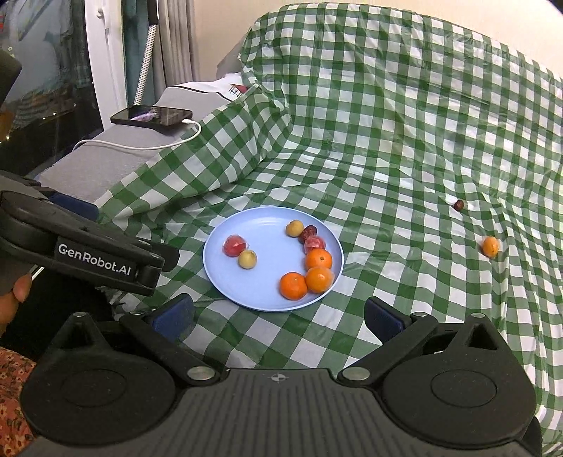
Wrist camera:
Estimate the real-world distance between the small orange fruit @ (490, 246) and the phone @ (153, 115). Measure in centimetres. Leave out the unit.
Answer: 67.3
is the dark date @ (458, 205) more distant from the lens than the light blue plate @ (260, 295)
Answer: Yes.
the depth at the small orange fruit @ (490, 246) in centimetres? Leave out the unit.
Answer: 38.5
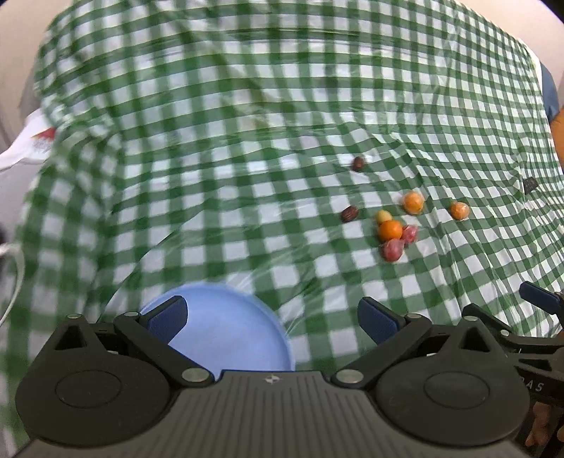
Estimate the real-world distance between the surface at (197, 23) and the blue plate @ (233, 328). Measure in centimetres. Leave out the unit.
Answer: 53.2
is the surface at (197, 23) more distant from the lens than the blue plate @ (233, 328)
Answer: Yes.
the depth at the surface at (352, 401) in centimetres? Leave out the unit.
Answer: 4.9
